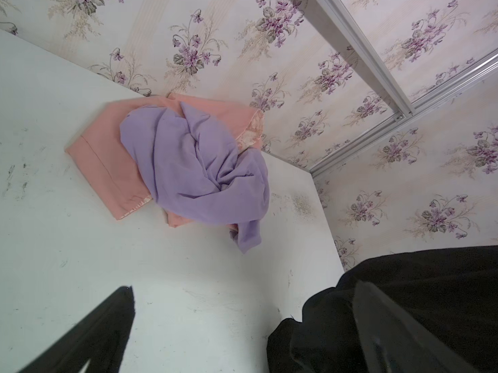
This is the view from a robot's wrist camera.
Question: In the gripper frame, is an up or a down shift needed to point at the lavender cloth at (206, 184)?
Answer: Down

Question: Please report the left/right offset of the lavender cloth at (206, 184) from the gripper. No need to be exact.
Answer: Left by 7cm

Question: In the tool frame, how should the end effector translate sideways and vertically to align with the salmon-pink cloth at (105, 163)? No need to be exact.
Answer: Left by 22cm and down by 7cm

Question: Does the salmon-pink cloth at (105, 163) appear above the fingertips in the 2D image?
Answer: Yes

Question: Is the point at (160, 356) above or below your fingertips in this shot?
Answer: Below

